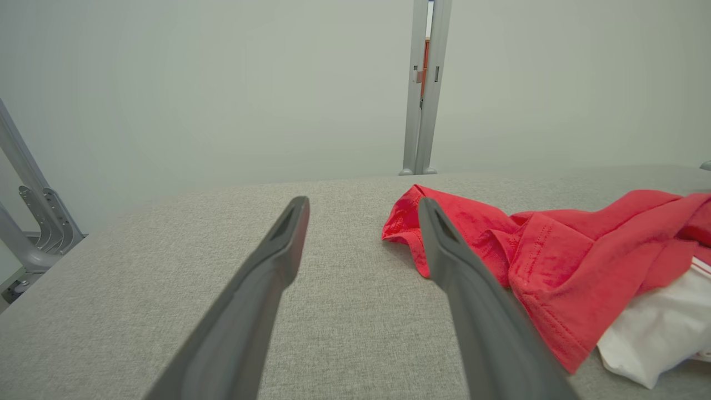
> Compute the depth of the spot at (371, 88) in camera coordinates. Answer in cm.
approx. 63.2 centimetres
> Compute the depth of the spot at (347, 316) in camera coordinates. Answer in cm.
approx. 21.0 centimetres
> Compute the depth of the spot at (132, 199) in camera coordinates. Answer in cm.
approx. 73.8 centimetres
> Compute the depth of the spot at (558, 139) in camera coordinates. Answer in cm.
approx. 72.5 centimetres
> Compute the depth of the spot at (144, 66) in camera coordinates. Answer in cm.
approx. 57.8 centimetres
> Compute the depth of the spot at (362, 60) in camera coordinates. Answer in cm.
approx. 60.2 centimetres
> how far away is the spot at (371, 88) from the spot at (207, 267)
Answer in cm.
approx. 52.1 centimetres
